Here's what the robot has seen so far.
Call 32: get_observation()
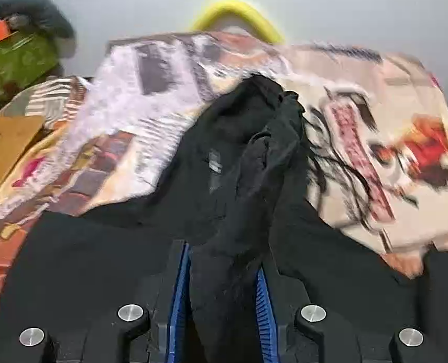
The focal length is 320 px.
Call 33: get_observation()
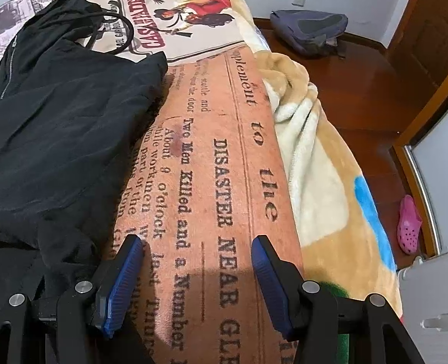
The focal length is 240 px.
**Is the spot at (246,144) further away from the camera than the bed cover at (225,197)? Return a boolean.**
True

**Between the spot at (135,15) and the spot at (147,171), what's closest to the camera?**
The spot at (147,171).

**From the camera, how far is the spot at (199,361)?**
3.4 inches.

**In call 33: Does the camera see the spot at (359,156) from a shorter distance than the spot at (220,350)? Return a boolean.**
False

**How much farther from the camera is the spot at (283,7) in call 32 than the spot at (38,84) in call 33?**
39.9 inches.

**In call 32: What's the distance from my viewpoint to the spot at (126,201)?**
16.0 inches.

